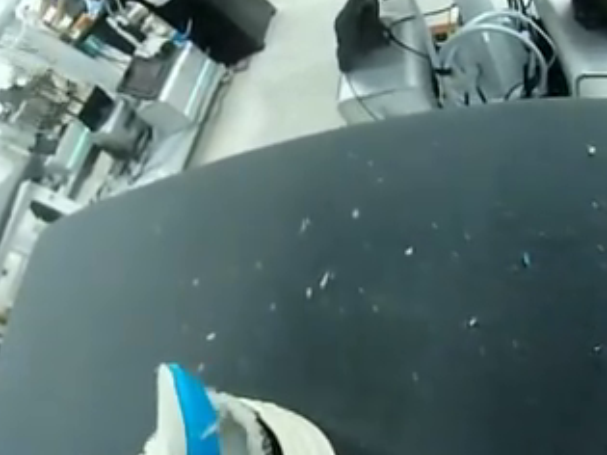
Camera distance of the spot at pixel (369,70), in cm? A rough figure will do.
Maybe 93 centimetres.
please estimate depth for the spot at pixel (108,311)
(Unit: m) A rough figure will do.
Estimated at 0.31 metres.
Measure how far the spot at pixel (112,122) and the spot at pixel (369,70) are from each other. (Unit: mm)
1631 millimetres or so.
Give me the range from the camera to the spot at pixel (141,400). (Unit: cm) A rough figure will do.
It's about 23 centimetres away.
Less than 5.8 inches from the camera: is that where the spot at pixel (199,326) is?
No
